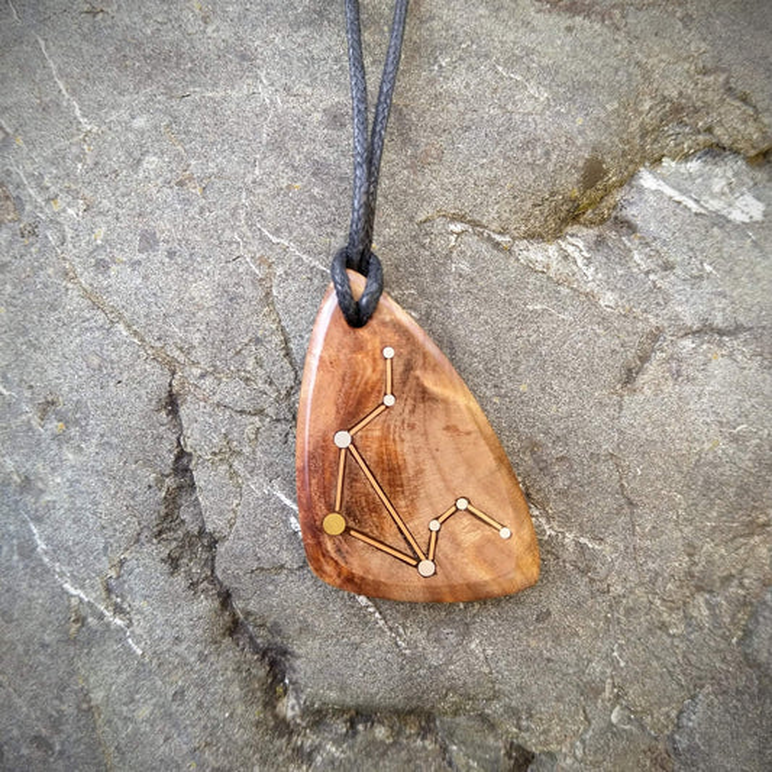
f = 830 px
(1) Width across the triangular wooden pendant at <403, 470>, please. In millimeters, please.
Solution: 27 millimeters
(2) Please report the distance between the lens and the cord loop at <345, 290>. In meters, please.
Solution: 0.104 meters
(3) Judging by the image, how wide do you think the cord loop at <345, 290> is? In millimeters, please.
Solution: 6 millimeters
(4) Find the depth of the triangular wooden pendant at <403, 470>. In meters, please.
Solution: 0.106 meters
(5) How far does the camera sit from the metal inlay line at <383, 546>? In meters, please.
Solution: 0.106 meters
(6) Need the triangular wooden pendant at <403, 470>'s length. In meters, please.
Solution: 0.043 meters
